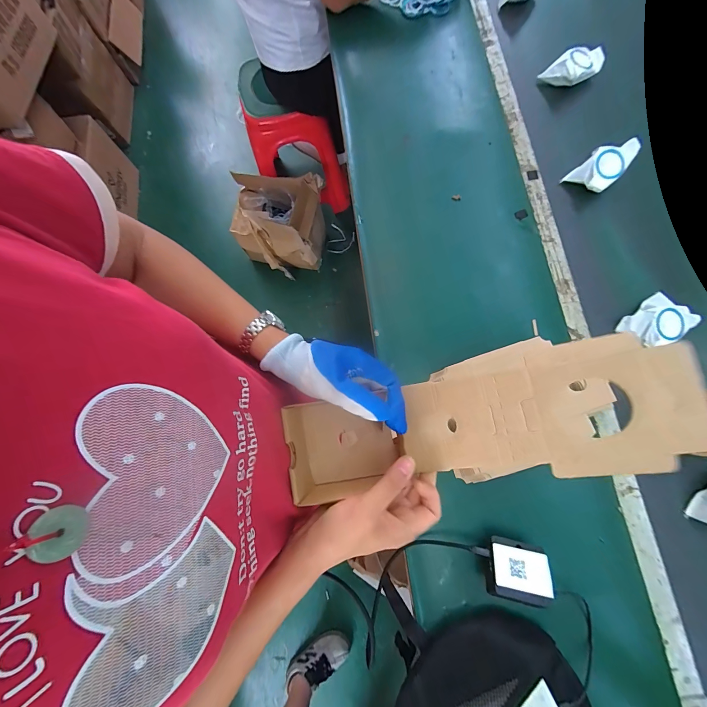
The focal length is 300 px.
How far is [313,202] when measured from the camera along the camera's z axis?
116.5cm

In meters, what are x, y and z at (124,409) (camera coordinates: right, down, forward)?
(-0.128, 0.031, 0.168)

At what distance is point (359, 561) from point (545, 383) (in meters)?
1.106

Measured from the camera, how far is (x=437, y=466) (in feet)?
1.049

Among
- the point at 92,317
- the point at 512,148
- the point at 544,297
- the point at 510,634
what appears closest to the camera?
the point at 92,317

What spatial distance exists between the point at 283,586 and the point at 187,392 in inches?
7.93

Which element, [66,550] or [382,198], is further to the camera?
[382,198]

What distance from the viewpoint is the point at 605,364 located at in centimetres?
26.7

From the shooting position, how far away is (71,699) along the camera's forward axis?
0.419 ft

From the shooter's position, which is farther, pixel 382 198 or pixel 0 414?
pixel 382 198

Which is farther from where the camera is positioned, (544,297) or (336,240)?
(336,240)

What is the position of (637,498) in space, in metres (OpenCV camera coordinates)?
(0.464, 0.237, 0.492)

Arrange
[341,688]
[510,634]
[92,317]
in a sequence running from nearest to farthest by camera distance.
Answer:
[92,317], [510,634], [341,688]

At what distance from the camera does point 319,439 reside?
0.349m

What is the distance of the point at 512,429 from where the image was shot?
0.293 metres

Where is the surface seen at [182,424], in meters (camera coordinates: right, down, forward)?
(-0.110, 0.046, 0.193)

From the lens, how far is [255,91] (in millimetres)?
1090

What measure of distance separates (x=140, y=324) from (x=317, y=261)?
1.195m

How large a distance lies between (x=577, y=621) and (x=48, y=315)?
728 mm

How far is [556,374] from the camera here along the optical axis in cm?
27.9

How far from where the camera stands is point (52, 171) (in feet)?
0.709

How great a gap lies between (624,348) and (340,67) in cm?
83.9

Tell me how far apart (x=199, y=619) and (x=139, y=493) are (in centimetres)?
8.3
